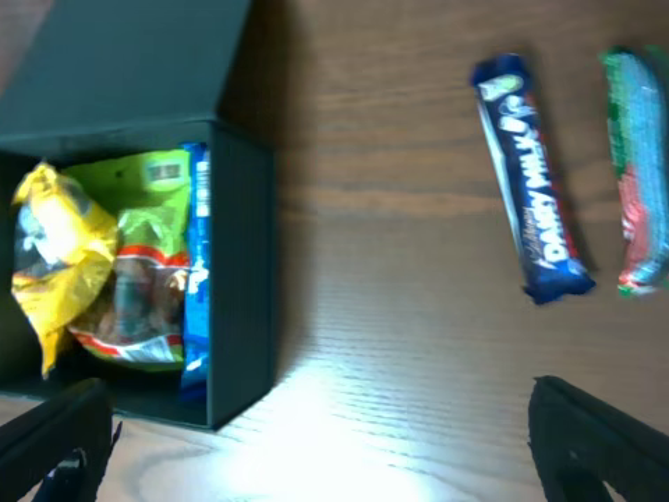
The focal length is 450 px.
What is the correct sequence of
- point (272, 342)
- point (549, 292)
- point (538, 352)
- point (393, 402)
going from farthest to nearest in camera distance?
point (272, 342) > point (393, 402) > point (538, 352) > point (549, 292)

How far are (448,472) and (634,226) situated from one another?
0.186 metres

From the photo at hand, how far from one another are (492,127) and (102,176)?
0.936ft

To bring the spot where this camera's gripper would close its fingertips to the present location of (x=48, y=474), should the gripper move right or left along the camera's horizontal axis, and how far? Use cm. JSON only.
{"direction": "left", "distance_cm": 4.9}

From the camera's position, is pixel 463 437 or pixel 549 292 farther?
pixel 463 437

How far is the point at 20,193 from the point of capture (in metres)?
0.326

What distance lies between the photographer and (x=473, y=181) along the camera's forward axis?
28.9 centimetres

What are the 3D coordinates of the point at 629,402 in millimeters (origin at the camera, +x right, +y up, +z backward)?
(169, -87, -266)

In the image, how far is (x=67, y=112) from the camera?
0.290 m

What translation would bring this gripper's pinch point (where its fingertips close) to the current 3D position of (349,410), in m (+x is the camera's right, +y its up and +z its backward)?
(0.014, -0.077, -0.221)

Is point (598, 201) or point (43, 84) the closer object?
point (598, 201)

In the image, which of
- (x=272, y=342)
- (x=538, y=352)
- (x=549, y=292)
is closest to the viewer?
(x=549, y=292)

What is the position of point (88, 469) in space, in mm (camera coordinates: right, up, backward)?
(-49, -43, -87)

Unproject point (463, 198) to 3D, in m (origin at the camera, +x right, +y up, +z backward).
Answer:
(0.082, 0.033, -0.291)

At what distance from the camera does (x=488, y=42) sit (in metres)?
0.285

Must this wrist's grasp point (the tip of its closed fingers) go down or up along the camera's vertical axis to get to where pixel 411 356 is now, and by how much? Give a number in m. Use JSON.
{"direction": "down", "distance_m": 0.035}

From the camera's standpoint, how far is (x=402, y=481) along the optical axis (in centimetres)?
30.6

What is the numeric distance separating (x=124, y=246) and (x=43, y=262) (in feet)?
0.215

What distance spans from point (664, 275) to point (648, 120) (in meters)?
0.080

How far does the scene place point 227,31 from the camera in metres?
0.278

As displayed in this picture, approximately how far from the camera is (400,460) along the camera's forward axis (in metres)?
0.306

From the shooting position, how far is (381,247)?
1.009ft

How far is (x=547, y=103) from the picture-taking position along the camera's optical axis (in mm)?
276

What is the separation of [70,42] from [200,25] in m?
0.118

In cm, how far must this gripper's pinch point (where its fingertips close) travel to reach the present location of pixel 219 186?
19.4

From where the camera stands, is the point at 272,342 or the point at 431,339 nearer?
the point at 431,339

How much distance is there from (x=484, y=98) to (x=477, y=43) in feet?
0.149
